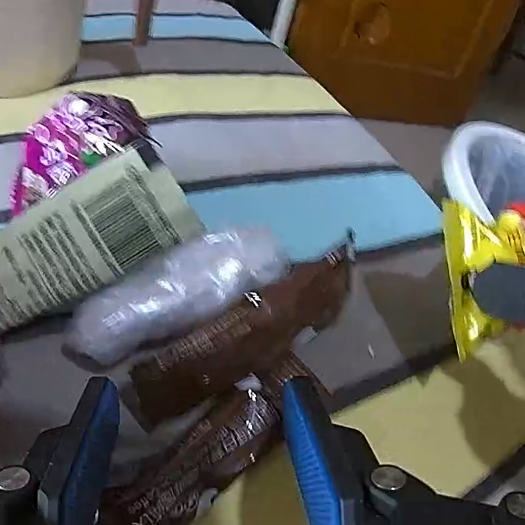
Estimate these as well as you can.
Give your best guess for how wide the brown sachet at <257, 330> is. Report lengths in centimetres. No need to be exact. Just about 2cm.
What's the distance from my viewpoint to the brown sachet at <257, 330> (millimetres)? Around 128mm.
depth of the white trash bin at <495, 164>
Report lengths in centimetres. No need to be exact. Its depth is about 33cm.
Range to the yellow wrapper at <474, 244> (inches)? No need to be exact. Depth: 5in.
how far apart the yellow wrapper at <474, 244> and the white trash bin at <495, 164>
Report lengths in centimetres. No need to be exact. The distance is about 26cm.
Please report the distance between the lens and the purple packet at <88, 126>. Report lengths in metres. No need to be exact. It's 0.14m away.
